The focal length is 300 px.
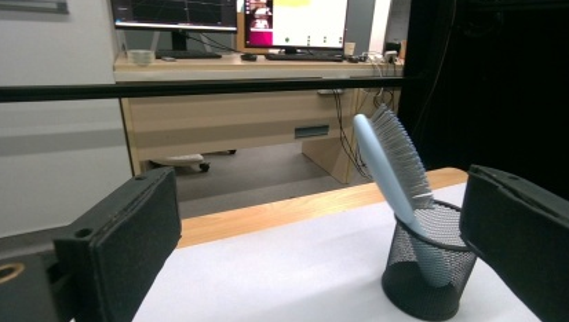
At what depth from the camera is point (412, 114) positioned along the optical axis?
145.7 centimetres

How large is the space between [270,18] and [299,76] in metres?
0.46

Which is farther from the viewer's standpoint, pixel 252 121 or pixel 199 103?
pixel 252 121

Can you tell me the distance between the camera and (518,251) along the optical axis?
0.07m

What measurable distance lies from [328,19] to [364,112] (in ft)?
1.91

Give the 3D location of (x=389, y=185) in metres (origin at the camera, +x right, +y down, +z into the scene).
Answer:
(0.088, 0.020, 0.252)

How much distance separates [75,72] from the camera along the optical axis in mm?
1096

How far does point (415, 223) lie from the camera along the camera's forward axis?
29.3cm

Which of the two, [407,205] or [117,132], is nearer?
[407,205]

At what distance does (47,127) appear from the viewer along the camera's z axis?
1.13 m

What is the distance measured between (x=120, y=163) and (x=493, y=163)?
1685 mm

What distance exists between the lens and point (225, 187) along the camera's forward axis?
5.875 ft

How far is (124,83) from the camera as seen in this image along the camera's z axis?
1019mm

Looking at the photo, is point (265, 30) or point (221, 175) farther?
point (221, 175)

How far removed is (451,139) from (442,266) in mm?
1447

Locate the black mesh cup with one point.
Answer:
[426, 266]

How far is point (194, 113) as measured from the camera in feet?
4.48

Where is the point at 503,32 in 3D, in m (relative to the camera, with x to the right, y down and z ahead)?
(0.937, -0.551, 1.258)
